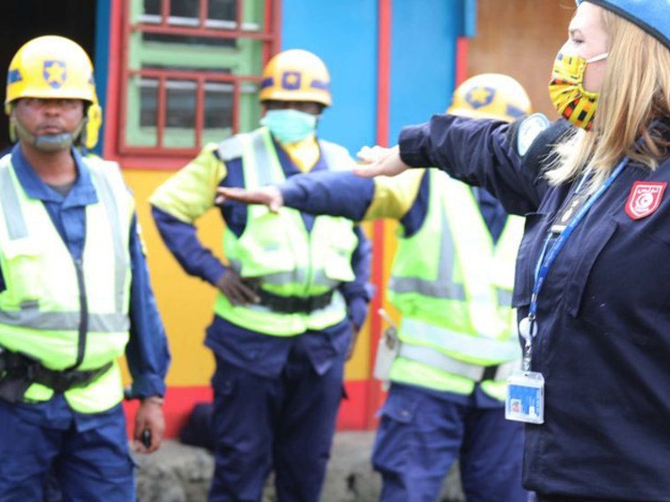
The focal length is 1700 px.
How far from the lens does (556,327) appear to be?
343 cm

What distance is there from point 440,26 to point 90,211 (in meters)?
3.92

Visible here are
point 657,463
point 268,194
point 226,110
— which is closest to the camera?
point 657,463

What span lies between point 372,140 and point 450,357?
2731mm

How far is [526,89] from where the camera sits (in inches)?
390

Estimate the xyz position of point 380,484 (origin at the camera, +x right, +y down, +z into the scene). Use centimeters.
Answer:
(23, 117, 856)

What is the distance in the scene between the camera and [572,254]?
3400 mm

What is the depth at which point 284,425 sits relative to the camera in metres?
7.47

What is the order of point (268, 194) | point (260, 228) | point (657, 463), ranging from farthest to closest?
1. point (260, 228)
2. point (268, 194)
3. point (657, 463)

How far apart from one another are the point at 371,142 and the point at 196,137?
3.23ft

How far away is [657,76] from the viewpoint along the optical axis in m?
3.43

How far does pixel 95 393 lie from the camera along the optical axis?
18.4 ft

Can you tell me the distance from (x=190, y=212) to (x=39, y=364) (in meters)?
2.02

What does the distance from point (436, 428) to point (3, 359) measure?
5.85 ft

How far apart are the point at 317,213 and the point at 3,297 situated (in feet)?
3.85

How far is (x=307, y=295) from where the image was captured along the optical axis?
7.28 m

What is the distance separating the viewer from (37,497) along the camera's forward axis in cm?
559

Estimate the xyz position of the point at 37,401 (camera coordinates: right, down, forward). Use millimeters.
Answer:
(-964, 486, 5500)

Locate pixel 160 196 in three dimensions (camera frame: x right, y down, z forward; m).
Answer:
(-0.76, -0.24, 7.43)

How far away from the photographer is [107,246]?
18.6 ft

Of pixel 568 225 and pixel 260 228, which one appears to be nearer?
pixel 568 225

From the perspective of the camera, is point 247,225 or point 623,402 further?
point 247,225

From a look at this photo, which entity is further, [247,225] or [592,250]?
[247,225]
